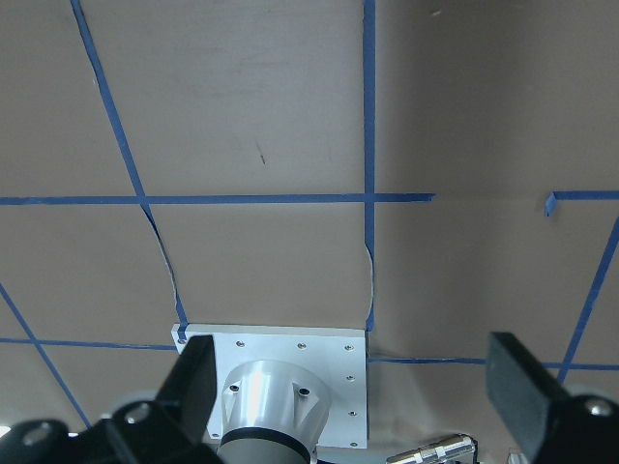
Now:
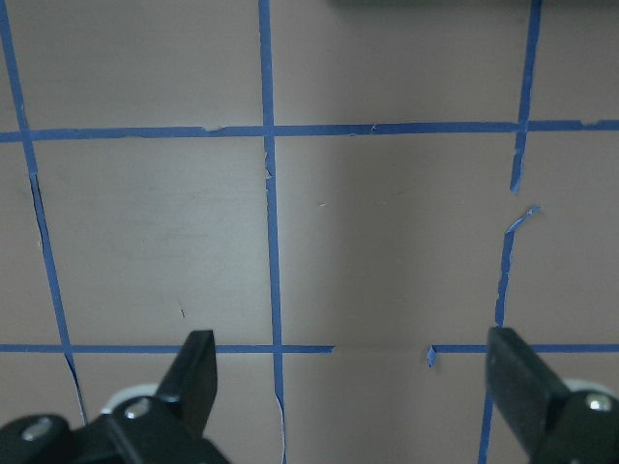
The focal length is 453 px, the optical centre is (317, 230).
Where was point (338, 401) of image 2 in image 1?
[434, 253]
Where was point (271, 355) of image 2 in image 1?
[362, 204]
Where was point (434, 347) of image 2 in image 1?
[556, 194]
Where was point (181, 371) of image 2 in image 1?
on the gripper
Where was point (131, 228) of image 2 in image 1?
[195, 57]
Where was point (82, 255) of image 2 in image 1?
[144, 94]
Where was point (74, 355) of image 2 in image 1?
[151, 206]
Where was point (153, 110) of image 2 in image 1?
out of view
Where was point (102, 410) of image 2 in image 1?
[186, 260]
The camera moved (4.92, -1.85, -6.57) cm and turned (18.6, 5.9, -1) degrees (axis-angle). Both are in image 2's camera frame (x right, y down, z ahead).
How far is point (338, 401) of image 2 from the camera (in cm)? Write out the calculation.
Match in image 1: (434, 253)
Lens distortion: small
With the camera's turn undone = (434, 253) rotated by (-18.6, -5.9, 1) degrees = (390, 408)
Shift in x = 390 - 338 = 52 px
Pixels from centre = 390 - 317 = 73 px
Depth = (focal length · move right - pixels from centre · move ahead) / shift = (453 · 4.92 - 73 · (-6.57)) / 52 = (2228.76 - (-479.61)) / 52 = 2708.37 / 52 = 52.1 cm
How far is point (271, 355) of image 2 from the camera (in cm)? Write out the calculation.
Match in image 1: (362, 204)
Lens distortion: small
With the camera's turn undone = (362, 204) rotated by (-18.6, -5.9, 1) degrees = (315, 354)
Shift in x = 315 - 271 = 44 px
Pixels from centre = 315 - 317 = -2 px
Depth = (focal length · move right - pixels from centre · move ahead) / shift = (453 · 4.92 - (-2) · (-6.57)) / 44 = (2228.76 - 13.14) / 44 = 2215.62 / 44 = 50.4 cm
